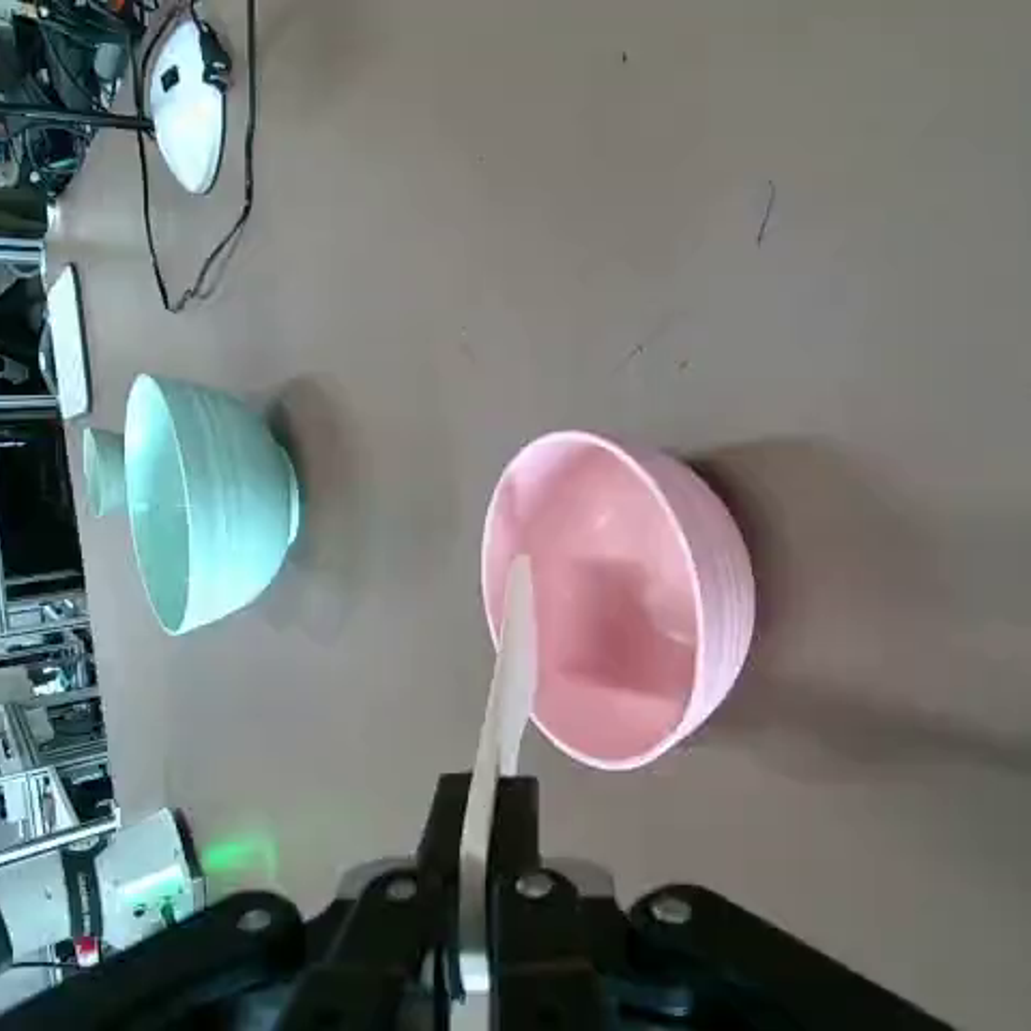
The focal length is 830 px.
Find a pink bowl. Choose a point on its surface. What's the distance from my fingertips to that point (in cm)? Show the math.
Where the fingertips would meet: pixel (494, 810), depth ~ 15.6 cm
Pink bowl: pixel (645, 591), depth ~ 32.6 cm
Forward = object depth - fingertip depth = 32.6 - 15.6 = 17.0 cm
Right of the fingertips ~ 5.0 cm
Down from the fingertips ~ -2.6 cm
Distance = sqrt(forward**2 + right**2 + down**2) = sqrt(17.0**2 + 5.0**2 + (-2.6)**2) = 17.9 cm
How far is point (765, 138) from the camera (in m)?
0.276
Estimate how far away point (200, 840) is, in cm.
108.5
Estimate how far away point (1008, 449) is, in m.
0.225
